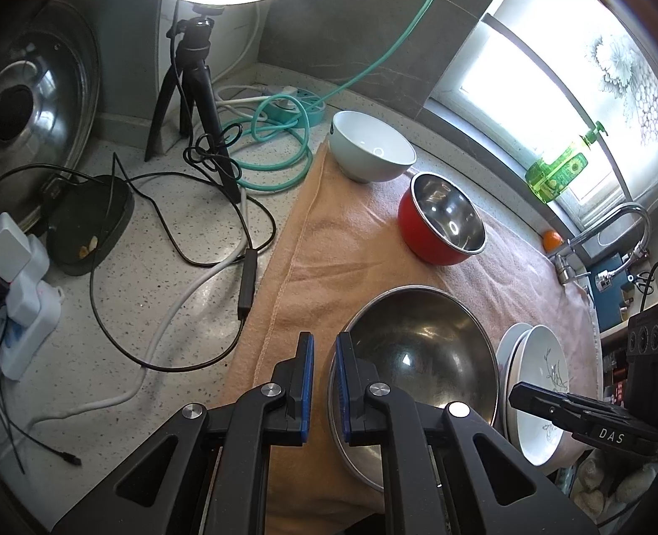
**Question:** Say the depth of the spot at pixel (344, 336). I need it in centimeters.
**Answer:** roughly 11.5 centimeters

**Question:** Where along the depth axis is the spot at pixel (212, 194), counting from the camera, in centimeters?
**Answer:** roughly 27.5 centimeters

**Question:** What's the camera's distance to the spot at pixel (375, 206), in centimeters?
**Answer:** roughly 29.6 centimeters

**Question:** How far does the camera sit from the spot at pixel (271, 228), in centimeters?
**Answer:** roughly 27.9 centimeters

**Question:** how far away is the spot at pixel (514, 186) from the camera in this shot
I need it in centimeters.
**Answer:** roughly 49.5 centimeters

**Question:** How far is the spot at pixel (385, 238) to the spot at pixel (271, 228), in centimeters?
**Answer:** roughly 12.6 centimeters

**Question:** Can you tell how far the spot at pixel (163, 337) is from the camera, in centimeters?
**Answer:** roughly 19.1 centimeters

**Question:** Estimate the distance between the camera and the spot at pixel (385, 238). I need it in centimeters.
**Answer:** roughly 27.6 centimeters

